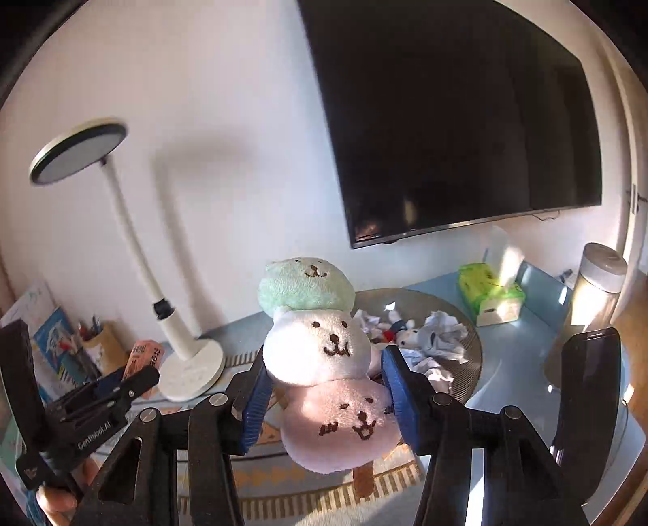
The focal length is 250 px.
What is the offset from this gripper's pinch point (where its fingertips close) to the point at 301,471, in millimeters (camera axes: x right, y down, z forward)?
(-32, 184, 109)

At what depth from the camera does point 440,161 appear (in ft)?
1.06

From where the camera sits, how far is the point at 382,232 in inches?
14.26

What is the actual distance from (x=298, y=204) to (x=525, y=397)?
47.8 centimetres

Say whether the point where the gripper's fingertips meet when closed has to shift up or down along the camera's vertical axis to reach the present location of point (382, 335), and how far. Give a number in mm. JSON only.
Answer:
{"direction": "down", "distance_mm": 33}

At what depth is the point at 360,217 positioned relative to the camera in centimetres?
34.8

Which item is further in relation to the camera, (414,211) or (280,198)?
(280,198)

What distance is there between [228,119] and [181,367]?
0.46 metres

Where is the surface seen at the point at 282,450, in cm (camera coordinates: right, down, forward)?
(-5.7, 20.9, 26.8)

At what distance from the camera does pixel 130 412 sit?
33.0 cm

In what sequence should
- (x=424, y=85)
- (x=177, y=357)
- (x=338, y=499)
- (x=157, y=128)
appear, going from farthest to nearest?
(x=177, y=357) → (x=157, y=128) → (x=424, y=85) → (x=338, y=499)

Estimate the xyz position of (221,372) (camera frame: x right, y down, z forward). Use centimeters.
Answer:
(-19.0, 15.3, 40.4)

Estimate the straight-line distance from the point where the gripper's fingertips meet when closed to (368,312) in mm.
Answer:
277

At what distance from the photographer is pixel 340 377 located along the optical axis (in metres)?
0.10

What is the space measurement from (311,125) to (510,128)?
380mm

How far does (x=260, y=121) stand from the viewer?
0.34 meters

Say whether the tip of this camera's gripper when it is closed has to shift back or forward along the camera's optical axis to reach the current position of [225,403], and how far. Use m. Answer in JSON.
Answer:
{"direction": "back", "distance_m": 0.058}

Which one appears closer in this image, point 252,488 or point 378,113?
point 252,488

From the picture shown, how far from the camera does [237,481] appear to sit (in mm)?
229

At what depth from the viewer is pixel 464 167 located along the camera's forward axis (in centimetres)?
33.2

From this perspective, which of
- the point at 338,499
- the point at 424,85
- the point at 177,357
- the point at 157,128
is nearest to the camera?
the point at 338,499

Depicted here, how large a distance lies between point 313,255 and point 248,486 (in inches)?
15.72

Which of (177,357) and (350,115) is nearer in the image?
(350,115)

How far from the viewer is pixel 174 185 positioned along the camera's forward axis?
0.36 metres

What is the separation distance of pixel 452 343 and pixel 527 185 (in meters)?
0.39

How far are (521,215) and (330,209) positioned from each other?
0.40 metres

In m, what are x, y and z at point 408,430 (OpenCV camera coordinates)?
(0.027, 0.047, 0.068)
